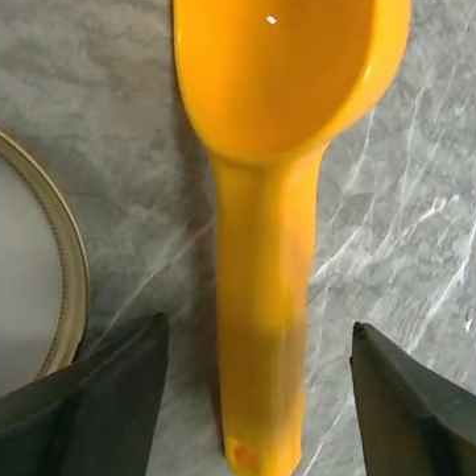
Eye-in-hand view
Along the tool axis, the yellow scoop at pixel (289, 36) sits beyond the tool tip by 4 cm.
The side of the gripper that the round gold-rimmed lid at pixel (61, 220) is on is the left.
